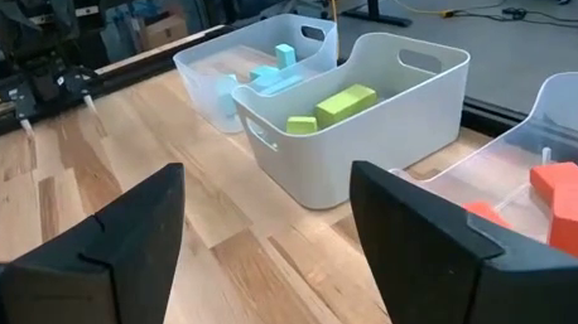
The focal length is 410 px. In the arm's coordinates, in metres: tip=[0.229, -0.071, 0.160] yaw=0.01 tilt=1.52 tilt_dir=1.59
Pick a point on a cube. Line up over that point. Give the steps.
Cube: at (549, 175)
Spot straight below the gripper: below the image
Gap right in the image: about 0.193 m
Gap up in the image: about 0.159 m
Image right, in the arm's axes = (cos(yaw), sin(yaw)) = (cos(0.01), sin(0.01)) = (1.000, 0.010)
Image up, in the arm's axes = (-sin(yaw), cos(yaw)) = (-0.010, 1.000)
Move = gap right * image right + gap up * image up = 0.193 * (1.000, 0.010) + 0.159 * (-0.010, 1.000) = (0.191, 0.161) m
New position = tip + move = (0.229, -0.071) + (0.191, 0.161) = (0.420, 0.090) m
Length of the move = sqrt(0.191^2 + 0.161^2) = 0.250 m
Lined up already (within 0.02 m)? 0.250 >= 0.02, so no
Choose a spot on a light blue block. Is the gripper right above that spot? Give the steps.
Light blue block: at (285, 54)
Spot straight below the gripper: below the image
Gap right in the image: about 0.036 m
Gap up in the image: about 0.425 m
Image right, in the arm's axes = (cos(yaw), sin(yaw)) = (cos(0.01), sin(0.01)) = (1.000, 0.010)
Image up, in the arm's axes = (-sin(yaw), cos(yaw)) = (-0.010, 1.000)
Move = gap right * image right + gap up * image up = 0.036 * (1.000, 0.010) + 0.425 * (-0.010, 1.000) = (0.032, 0.425) m
New position = tip + move = (0.229, -0.071) + (0.032, 0.425) = (0.261, 0.354) m
Length of the move = sqrt(0.032^2 + 0.425^2) = 0.426 m
Lined up (within 0.02 m)? 0.426 >= 0.02, so no
